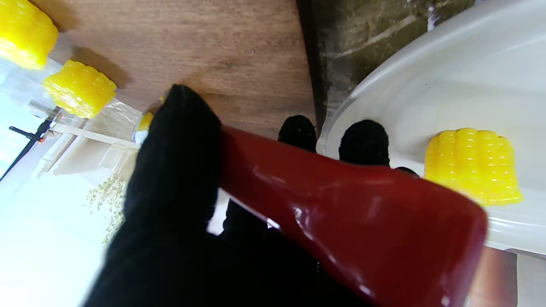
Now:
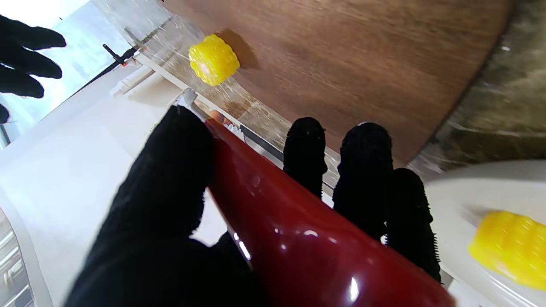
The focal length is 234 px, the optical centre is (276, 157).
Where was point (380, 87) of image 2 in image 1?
[233, 40]
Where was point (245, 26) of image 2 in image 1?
[83, 34]
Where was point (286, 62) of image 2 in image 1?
[146, 59]
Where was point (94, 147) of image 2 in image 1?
[28, 241]
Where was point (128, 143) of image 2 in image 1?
[66, 221]
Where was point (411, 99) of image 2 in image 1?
[265, 38]
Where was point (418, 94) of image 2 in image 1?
[266, 28]
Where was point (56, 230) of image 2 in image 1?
out of view
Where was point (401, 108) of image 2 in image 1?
[266, 56]
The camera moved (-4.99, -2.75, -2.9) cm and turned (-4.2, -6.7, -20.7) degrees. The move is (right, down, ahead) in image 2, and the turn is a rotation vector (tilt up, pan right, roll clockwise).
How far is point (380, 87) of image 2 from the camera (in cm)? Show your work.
Match in image 1: (233, 40)
Lens distortion: small
With the camera's turn undone = (233, 40) rotated by (4.2, 6.7, 20.7) degrees = (308, 15)
Parallax in x = 308 - 380 = -72 px
Pixels from centre = 308 - 276 = 32 px
Depth = (focal length * move right - pixels from centre * move ahead) / parallax = (234 * (-4.99) - 32 * (-2.9)) / (-72) = (-1167.66 - (-92.8)) / (-72) = -1074.86 / (-72) = 14.9 cm
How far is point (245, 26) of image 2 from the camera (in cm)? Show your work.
Match in image 1: (83, 34)
Lens distortion: small
With the camera's turn undone = (83, 34) rotated by (4.2, 6.7, 20.7) degrees = (172, -34)
Parallax in x = 172 - 245 = -73 px
Pixels from centre = 172 - 276 = -104 px
Depth = (focal length * move right - pixels from centre * move ahead) / parallax = (234 * (-4.99) - (-104) * (-2.9)) / (-73) = (-1167.66 - 301.6) / (-73) = -1469.26 / (-73) = 20.1 cm
